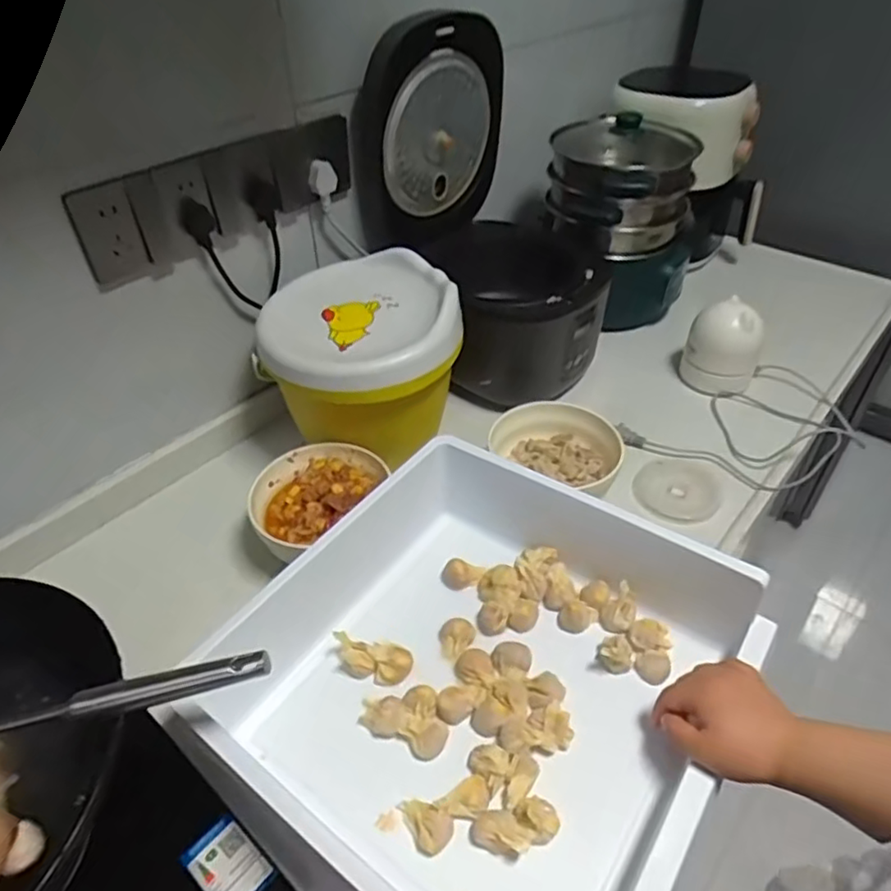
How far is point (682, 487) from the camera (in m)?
0.783
